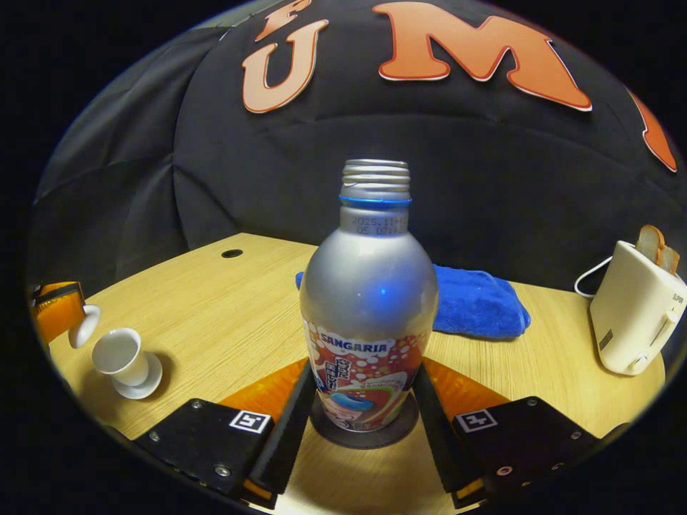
How far does the camera sit from the wooden table @ (210, 308)? No need to be exact.
269 mm
How far is point (207, 293) from me, looking through this camera? No need to be exact.
305 mm
Find the distance between point (479, 416) and the camera. No need to be exact.
57 mm
